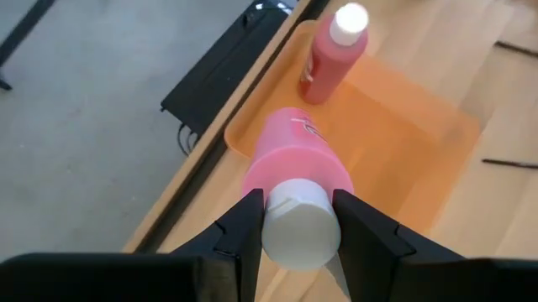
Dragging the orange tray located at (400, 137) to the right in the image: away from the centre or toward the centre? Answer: Away from the centre
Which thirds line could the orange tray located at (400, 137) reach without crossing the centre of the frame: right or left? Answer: Right
